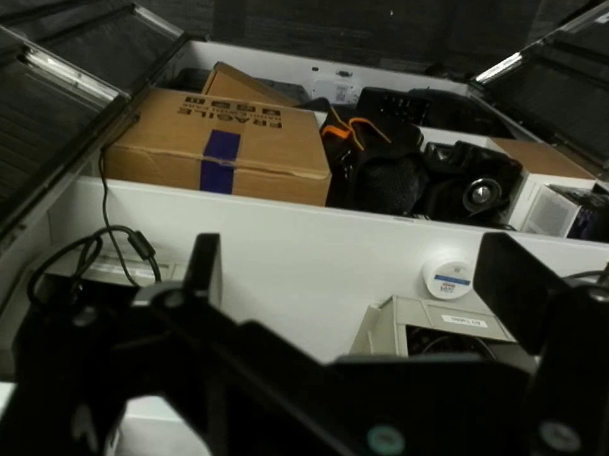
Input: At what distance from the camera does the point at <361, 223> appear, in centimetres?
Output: Somewhere near 65.1 centimetres.
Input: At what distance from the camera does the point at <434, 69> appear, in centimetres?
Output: Somewhere near 159.6 centimetres.
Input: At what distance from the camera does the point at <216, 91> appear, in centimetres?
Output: Somewhere near 105.1 centimetres.
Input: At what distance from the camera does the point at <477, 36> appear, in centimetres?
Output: Somewhere near 161.9 centimetres.
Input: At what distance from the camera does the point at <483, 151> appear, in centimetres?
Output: Somewhere near 93.8 centimetres.
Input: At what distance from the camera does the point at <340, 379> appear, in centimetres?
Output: Somewhere near 7.9 centimetres.
